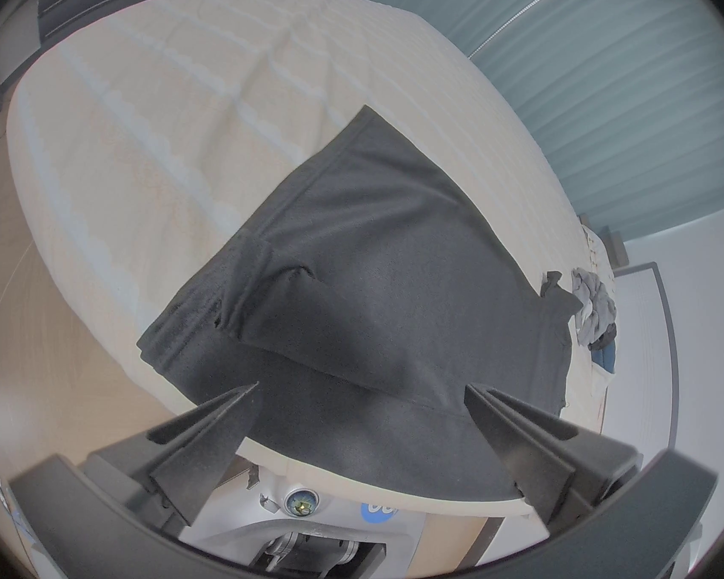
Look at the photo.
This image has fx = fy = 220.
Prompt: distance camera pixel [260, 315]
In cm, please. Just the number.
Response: 11.8

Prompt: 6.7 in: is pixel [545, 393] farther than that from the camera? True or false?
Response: true

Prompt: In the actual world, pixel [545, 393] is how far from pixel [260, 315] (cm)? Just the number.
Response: 44.0

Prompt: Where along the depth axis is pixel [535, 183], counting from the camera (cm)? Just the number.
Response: 49.6

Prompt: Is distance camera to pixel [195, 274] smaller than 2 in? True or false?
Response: false

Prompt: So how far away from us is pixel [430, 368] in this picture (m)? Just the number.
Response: 0.171

